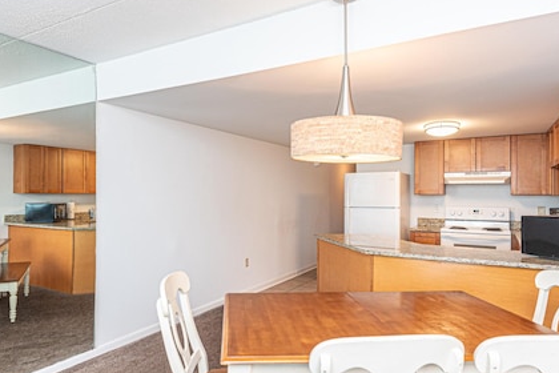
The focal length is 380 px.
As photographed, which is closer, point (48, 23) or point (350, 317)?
point (350, 317)

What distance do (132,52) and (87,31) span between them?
41 centimetres

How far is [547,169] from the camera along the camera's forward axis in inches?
180

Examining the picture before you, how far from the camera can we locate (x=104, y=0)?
2102 millimetres

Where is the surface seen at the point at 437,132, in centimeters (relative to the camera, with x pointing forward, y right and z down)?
(410, 163, -56)

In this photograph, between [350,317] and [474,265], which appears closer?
[350,317]

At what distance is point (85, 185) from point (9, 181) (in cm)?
55

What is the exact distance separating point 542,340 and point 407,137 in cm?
414

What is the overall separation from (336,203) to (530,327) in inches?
230

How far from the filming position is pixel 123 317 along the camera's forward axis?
3184mm

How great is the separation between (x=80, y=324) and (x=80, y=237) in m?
0.69

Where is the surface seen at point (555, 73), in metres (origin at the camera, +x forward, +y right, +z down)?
(2.58, 1.75, -0.71)

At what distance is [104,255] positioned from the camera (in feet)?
9.95

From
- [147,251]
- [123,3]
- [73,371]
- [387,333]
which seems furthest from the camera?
[147,251]

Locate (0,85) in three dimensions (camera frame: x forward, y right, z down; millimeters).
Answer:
(2415, -1872, -671)

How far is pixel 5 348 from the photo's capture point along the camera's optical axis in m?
2.41

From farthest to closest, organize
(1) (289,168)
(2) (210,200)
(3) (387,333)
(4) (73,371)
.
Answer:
(1) (289,168), (2) (210,200), (4) (73,371), (3) (387,333)

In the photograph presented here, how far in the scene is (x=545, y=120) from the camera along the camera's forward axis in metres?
3.96

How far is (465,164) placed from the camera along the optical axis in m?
4.99

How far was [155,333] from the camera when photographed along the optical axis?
11.2 ft

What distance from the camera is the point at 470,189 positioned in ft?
17.0

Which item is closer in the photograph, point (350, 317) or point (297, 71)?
point (350, 317)

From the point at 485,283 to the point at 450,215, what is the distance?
263cm
